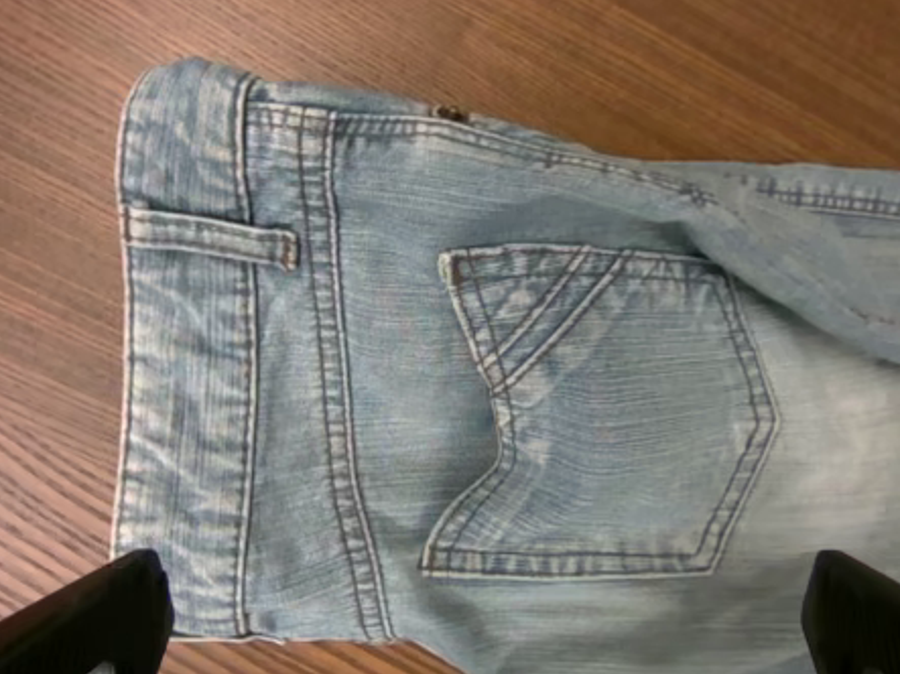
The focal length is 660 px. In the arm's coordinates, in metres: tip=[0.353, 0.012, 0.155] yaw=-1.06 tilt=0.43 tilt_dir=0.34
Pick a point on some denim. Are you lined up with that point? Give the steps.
Denim: at (547, 378)
Where the gripper would land: (455, 422)
Gap right in the image ≈ 0.035 m
Gap up in the image ≈ 0.018 m
Image right, in the arm's axes = (cos(yaw), sin(yaw)) = (cos(-1.06), sin(-1.06)) = (0.489, -0.872)
Image up, in the arm's axes = (-sin(yaw), cos(yaw)) = (0.872, 0.489)
Move = gap right × image right + gap up × image up = 0.035 × (0.489, -0.872) + 0.018 × (0.872, 0.489) = (0.033, -0.022) m
New position = tip + move = (0.353, 0.012) + (0.033, -0.022) = (0.386, -0.010) m
Distance to move = √(0.033² + (-0.022)²) = 0.040 m
Lined up (within 0.02 m)? 0.040 ≥ 0.02, so no
